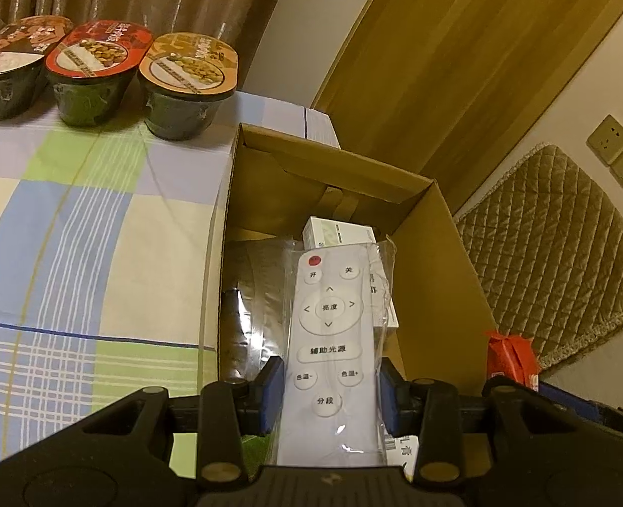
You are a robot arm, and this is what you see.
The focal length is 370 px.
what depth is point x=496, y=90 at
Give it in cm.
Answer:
65.8 cm
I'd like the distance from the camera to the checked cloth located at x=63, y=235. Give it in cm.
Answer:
31.0 cm
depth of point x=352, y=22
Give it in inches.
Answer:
21.3 in
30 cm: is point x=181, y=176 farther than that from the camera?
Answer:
yes
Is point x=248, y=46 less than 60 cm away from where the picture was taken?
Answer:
no
